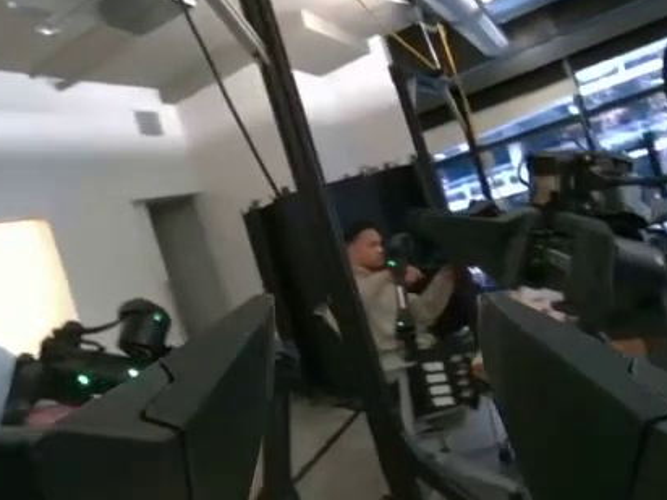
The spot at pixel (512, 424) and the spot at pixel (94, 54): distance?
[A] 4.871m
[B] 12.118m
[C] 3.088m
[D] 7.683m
[A]
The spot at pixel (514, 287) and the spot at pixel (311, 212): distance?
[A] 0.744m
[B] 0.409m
[B]
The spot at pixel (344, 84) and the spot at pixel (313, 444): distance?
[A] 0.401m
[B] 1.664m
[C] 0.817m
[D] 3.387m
[D]
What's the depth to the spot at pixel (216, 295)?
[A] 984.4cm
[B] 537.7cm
[B]
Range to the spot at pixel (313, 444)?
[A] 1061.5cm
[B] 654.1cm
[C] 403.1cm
[C]
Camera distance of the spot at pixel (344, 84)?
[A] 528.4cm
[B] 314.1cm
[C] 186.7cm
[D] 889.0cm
[A]
